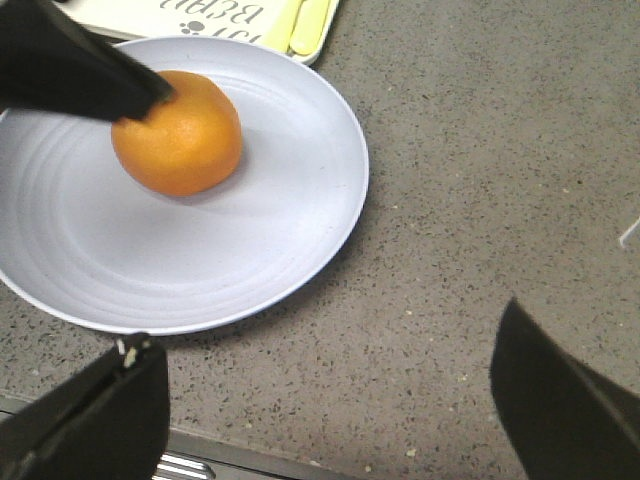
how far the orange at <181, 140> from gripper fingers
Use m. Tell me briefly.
It's 0.186 meters.
